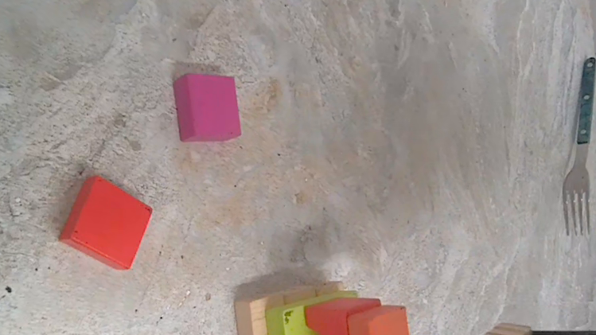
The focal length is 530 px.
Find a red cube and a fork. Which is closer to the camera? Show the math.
Red cube: pixel (106, 223), depth ≈ 23.5 cm
Fork: pixel (578, 187), depth ≈ 58.2 cm
Compare the depths: 23.5 < 58.2
Answer: red cube
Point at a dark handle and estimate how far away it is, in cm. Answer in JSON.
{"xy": [588, 71], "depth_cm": 64.1}
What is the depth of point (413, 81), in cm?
41.6
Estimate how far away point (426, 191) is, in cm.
41.8
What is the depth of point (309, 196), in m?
0.337
